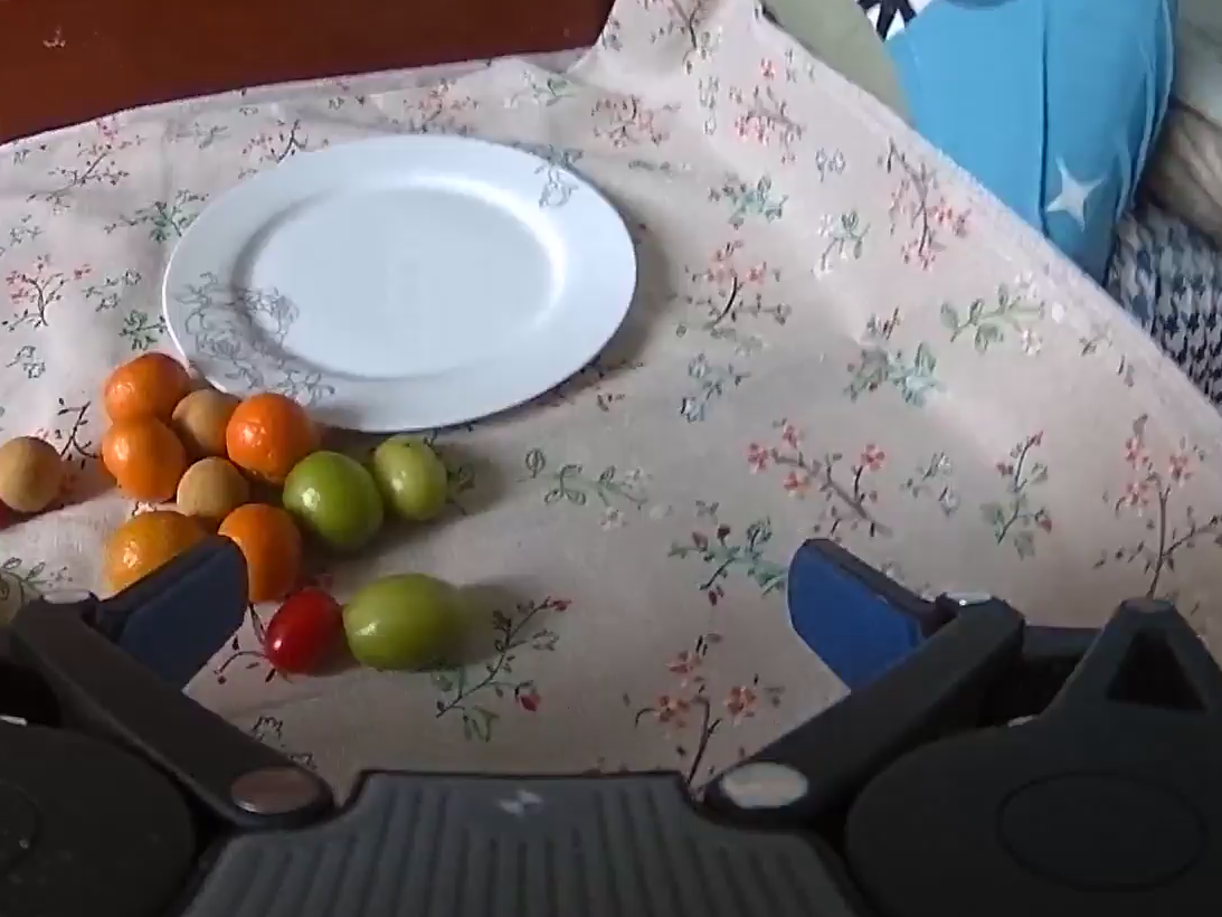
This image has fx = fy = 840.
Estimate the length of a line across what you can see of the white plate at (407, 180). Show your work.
Real size: about 20.5 cm
Edges: (162, 284), (636, 284)
Size in pixels = 636 - 162 = 474 px
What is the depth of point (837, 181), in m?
0.364
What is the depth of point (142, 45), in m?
0.441
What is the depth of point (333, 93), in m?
0.489
